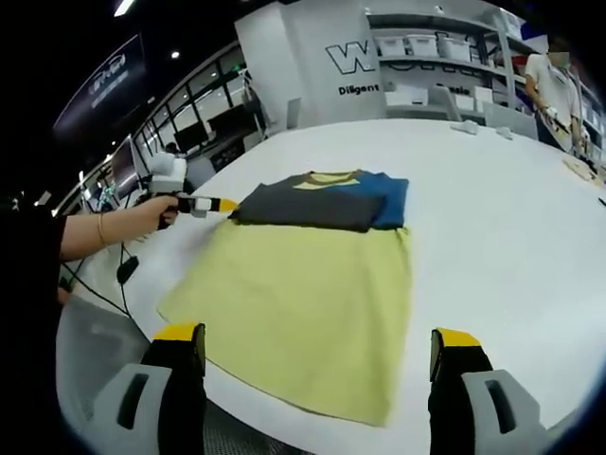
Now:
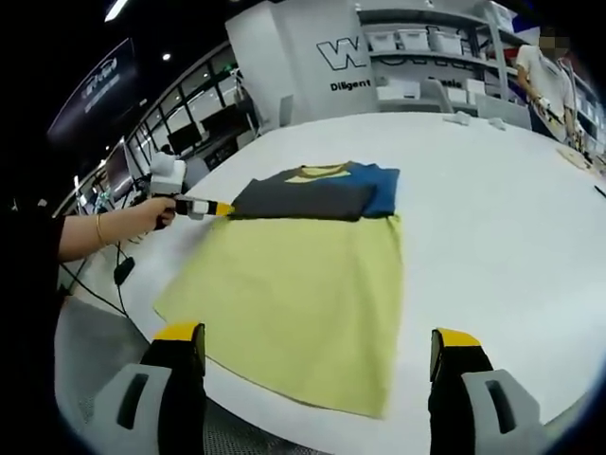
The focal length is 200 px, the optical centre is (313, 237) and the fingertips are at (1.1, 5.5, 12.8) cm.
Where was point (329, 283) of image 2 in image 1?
[337, 294]
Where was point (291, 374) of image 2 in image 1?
[296, 382]
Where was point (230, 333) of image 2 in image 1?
[235, 337]
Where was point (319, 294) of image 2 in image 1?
[326, 303]
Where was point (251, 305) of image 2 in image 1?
[257, 311]
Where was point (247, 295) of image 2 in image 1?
[253, 301]
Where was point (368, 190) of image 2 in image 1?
[378, 200]
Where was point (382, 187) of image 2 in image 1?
[391, 197]
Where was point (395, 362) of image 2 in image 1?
[401, 370]
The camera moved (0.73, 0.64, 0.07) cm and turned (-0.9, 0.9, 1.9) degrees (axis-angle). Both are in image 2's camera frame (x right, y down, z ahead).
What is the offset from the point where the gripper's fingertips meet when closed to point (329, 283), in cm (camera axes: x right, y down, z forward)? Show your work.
Same point in image 1: (337, 294)
Lens distortion: small
With the camera's turn undone = (337, 294) rotated by (0.9, -0.9, -1.9) degrees = (336, 290)
Shift in x = 336 - 329 = 7 px, too small to triangulate
Depth by eye ~ 21.6 cm
Right of the camera ~ 1.8 cm
Down from the camera ~ 5.1 cm
Offset = (right, down, depth) - fingertips = (1.8, 5.1, 21.6) - (1.1, 5.5, 12.8) = (0.7, -0.4, 8.8) cm
Between the fingers? no
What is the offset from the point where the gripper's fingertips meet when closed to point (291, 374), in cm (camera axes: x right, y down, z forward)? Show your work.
Same point in image 1: (296, 382)
Lens distortion: too large to triangulate
Depth by eye ~ 15.0 cm
Right of the camera ~ -2.1 cm
Down from the camera ~ 12.5 cm
Offset = (right, down, depth) - fingertips = (-2.1, 12.5, 15.0) - (1.1, 5.5, 12.8) = (-3.2, 7.0, 2.2) cm
Between the fingers? no
